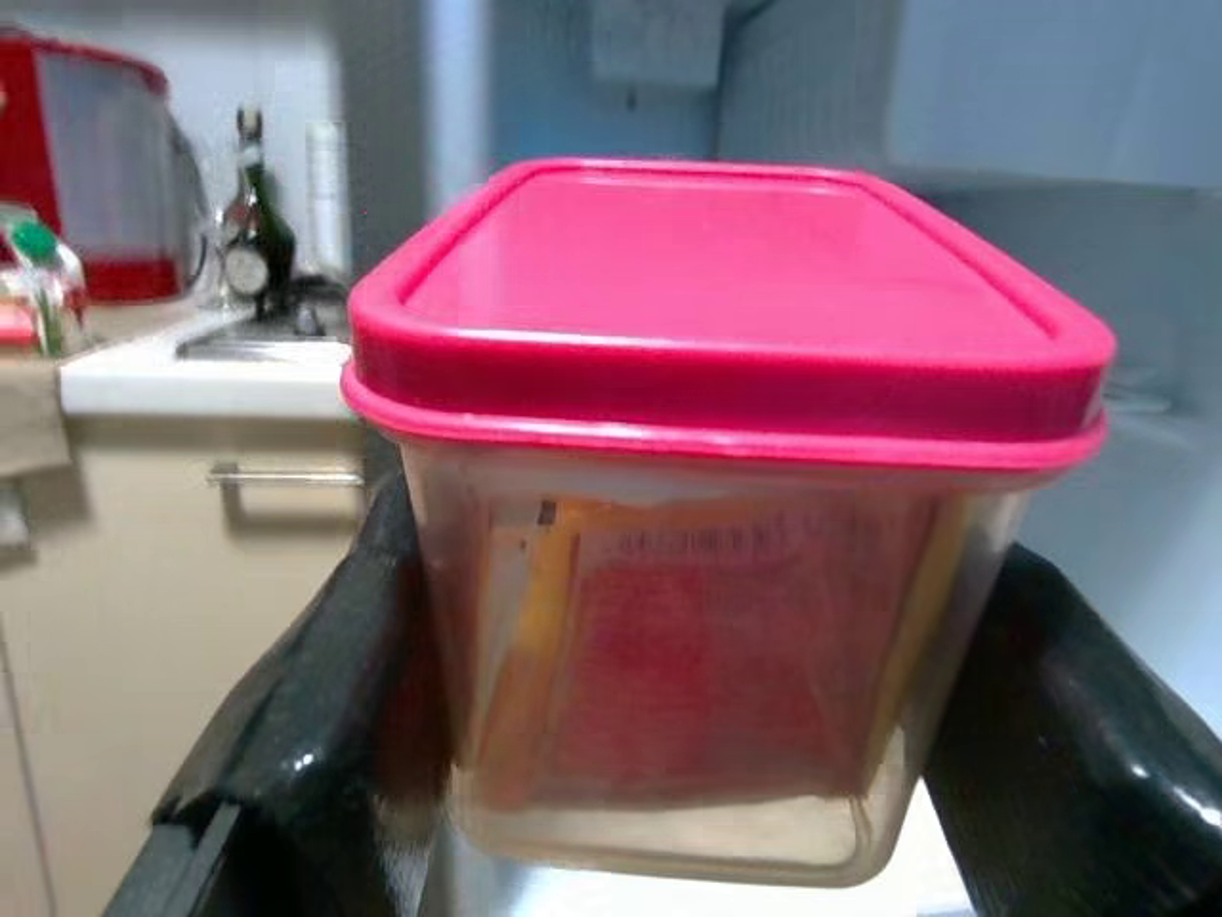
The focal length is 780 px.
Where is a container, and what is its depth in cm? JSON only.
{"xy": [728, 421], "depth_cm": 5.6}
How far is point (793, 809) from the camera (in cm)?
8.6
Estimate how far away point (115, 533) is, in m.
0.612
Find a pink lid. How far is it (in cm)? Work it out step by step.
Pixel: (722, 310)
Edge pixels: (354, 291), (1107, 331)
Apparent size = √((1107 - 354)² + (331 - 291)²) = 754 px
True size ≈ 6.0 cm
Depth = focal length × true size / apparent size = 780 × 6.0 / 754 = 6.2 cm
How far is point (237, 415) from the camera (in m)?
0.598
